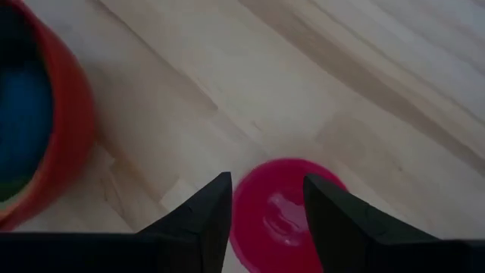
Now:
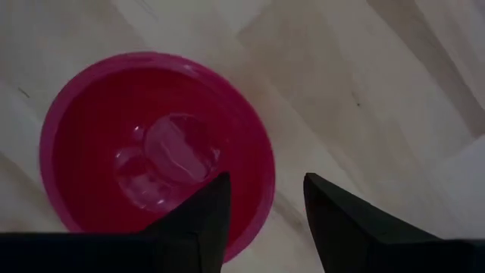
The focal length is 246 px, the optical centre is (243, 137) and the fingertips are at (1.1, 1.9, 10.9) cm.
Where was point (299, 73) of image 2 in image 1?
[356, 154]
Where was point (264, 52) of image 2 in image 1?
[332, 145]
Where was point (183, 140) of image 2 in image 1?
[293, 203]
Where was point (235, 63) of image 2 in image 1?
[316, 153]
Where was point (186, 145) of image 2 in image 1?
[297, 205]
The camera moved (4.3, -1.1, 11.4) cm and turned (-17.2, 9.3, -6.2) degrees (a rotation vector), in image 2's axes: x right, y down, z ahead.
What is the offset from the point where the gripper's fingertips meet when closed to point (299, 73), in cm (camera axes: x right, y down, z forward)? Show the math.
In image 1: (356, 154)
Lens distortion: small
Without the rotation = (356, 154) rotated by (17.2, -9.3, 6.2) degrees = (314, 90)
Disparity in y = 90 - 73 = 17 px
Pixels from centre = 90 - 137 = -47 px
Depth = (focal length * move down - pixels from centre * move ahead) / disparity = (246 * (-1.1) - (-47) * 11.4) / 17 = (-270.6 - (-535.8)) / 17 = 265.2 / 17 = 15.6 cm
Right of the camera = (x - centre x) * depth / focal length = (299 - 243) * 15.6 / 246 = 3.6 cm
Down from the camera = (y - centre y) * depth / focal length = (73 - 137) * 15.6 / 246 = -4.1 cm
Offset = (right, down, depth) - fingertips = (3.6, -4.1, 15.6) - (1.1, 1.9, 10.9) = (2.5, -6.0, 4.7) cm
Would closing now pinch that exact spot? no
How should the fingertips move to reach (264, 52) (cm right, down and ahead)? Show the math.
In image 1: (332, 145)
Lens distortion: small, but the point shifts too little to triangulate reliably
Estimated depth: about 15.5 cm
Right of the camera = (x - centre x) * depth / focal length = (264 - 243) * 15.5 / 246 = 1.3 cm
Down from the camera = (y - centre y) * depth / focal length = (52 - 137) * 15.5 / 246 = -5.4 cm
Offset = (right, down, depth) - fingertips = (1.3, -5.4, 15.5) - (1.1, 1.9, 10.9) = (0.2, -7.3, 4.6) cm
Would closing now pinch that exact spot? no
